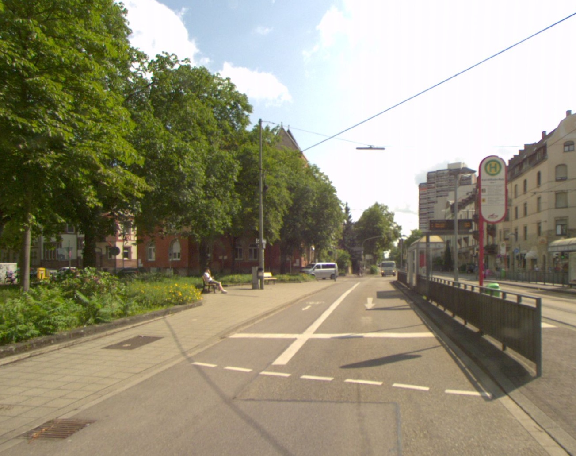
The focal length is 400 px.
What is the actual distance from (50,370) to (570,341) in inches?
365

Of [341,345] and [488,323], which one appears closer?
[488,323]

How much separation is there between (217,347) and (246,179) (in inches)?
860

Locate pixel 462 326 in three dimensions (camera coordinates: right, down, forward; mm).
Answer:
(4247, 2383, 9161)

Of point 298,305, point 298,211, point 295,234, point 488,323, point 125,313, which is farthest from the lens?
point 298,211

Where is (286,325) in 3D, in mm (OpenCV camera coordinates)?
(-2, 2814, 11371)

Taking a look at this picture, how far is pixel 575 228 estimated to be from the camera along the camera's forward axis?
4649 cm

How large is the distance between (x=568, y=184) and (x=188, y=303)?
51.7 meters

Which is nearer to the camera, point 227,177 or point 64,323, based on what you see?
point 64,323

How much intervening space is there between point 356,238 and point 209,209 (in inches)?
2109

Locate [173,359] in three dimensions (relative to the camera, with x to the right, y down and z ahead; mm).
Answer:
(-2133, 2502, 7638)

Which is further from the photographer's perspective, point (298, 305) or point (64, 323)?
point (298, 305)

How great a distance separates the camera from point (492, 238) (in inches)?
2886

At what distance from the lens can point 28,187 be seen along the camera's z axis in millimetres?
11069

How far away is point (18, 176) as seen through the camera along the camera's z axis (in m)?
11.7

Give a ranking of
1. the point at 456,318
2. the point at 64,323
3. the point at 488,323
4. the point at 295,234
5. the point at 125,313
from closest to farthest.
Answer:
the point at 488,323 < the point at 64,323 < the point at 456,318 < the point at 125,313 < the point at 295,234

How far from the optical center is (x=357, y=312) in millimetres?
13610

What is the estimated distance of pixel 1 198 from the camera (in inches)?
397

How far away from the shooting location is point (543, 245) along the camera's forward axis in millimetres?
50175

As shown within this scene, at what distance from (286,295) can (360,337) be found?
40.6ft

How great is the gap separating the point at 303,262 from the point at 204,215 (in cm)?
3683

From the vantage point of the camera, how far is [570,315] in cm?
1154

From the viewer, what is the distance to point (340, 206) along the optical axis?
1454 inches
